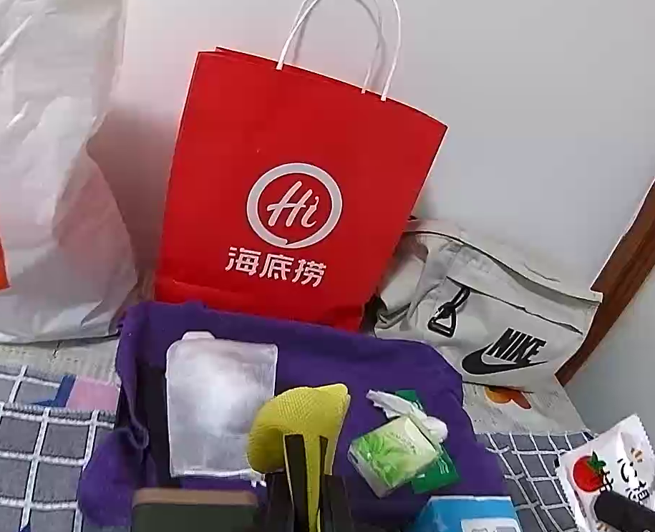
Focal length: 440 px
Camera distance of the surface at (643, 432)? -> Roughly 18.8 centimetres from the viewpoint.
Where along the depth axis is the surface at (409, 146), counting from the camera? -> I'd say 39.2 centimetres.
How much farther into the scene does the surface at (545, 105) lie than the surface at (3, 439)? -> Around 26.5 centimetres deeper.
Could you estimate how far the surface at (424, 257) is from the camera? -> Roughly 48.7 centimetres from the viewpoint.
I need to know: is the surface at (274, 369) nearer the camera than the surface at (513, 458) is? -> Yep.
